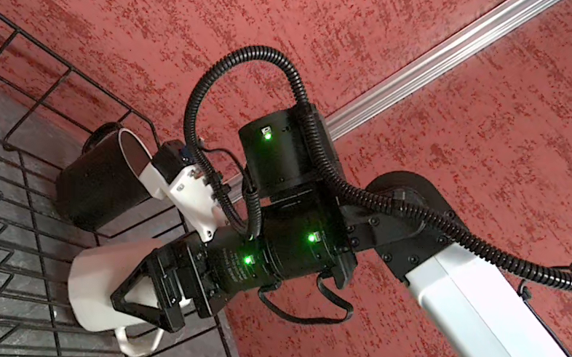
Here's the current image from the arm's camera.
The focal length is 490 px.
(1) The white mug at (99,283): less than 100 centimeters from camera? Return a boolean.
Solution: true
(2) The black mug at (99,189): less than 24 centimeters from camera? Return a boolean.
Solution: false
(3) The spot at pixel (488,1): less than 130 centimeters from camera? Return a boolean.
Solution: true
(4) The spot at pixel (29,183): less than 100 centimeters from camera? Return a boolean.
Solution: true
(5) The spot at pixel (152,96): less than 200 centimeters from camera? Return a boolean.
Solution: true
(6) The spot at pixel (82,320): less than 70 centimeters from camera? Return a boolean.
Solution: true
